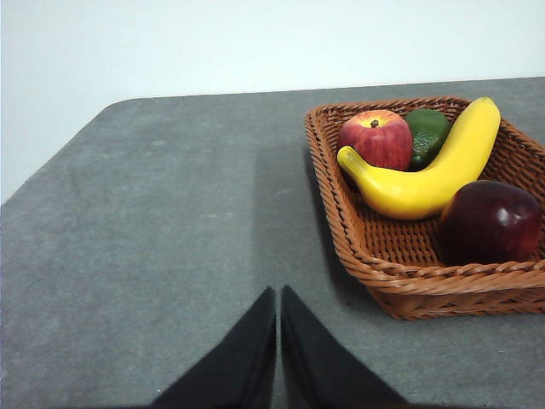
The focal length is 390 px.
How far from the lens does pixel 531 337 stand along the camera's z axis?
242mm

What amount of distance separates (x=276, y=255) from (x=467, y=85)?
55.7cm

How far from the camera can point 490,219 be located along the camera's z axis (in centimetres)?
25.1

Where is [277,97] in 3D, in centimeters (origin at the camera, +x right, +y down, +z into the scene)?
(-0.3, -18.8, 67.5)

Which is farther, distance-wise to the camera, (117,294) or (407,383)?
(117,294)

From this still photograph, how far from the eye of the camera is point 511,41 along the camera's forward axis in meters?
0.685

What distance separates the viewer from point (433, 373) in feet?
0.735

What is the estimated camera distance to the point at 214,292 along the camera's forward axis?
28.4cm

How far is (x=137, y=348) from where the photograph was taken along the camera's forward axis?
24.6cm

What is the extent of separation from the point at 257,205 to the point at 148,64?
0.423 metres

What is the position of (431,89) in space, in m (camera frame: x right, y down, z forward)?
(0.265, -0.200, 0.675)

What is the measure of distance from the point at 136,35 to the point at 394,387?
643mm

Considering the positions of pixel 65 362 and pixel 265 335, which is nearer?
pixel 265 335

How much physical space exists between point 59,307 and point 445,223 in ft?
0.928

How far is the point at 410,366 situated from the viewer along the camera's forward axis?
0.228 meters

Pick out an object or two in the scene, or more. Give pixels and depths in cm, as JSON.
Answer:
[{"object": "banana", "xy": [430, 170], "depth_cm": 32.1}, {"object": "apple", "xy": [375, 139], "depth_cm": 33.3}, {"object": "plum", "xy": [491, 221], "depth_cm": 25.0}, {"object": "green fruit", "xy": [426, 131], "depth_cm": 37.6}, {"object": "basket", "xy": [375, 265], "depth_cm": 21.4}]

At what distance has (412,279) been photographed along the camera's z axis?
20.6cm

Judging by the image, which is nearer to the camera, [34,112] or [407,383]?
[407,383]
